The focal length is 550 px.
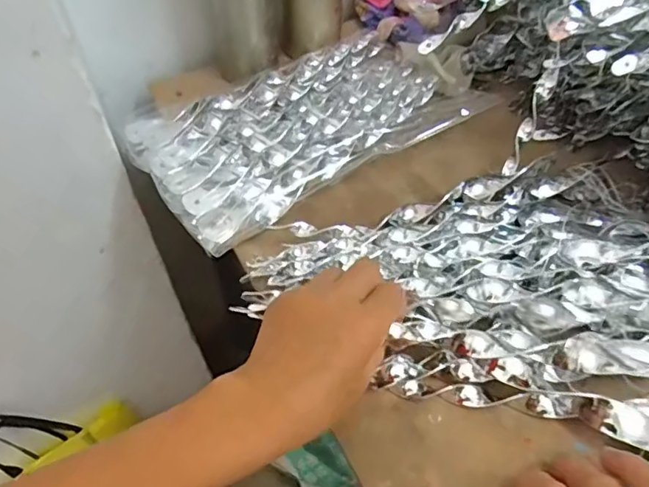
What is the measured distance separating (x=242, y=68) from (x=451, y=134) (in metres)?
0.23

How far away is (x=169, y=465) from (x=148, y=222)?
1.220ft

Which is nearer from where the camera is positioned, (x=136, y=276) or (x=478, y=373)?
(x=478, y=373)

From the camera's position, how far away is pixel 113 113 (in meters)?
0.63

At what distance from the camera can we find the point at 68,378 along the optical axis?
2.505 ft

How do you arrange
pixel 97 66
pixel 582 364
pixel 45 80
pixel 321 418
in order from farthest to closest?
pixel 97 66, pixel 45 80, pixel 582 364, pixel 321 418

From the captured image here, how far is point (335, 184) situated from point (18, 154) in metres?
0.28

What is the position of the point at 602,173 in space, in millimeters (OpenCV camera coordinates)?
(244, -61, 492)

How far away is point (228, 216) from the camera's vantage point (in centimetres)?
44.5

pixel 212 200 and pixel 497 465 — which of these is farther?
pixel 212 200

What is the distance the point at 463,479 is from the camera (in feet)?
1.16

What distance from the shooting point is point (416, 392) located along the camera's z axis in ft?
1.24

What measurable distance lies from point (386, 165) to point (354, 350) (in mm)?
250

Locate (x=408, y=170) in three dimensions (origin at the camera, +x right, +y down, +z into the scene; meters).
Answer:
(0.080, -0.069, 0.525)

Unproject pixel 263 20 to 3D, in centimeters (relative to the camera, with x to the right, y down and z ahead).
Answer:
(-6.2, -22.8, 55.7)

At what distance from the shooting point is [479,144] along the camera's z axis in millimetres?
561

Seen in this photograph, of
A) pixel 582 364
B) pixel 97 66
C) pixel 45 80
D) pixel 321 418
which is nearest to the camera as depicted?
pixel 321 418

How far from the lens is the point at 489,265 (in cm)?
40.0

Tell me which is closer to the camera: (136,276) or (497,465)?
(497,465)

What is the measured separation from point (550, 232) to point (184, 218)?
0.29 m

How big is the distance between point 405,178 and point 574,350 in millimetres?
224

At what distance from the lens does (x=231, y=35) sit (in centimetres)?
57.0

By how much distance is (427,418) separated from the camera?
1.245 feet
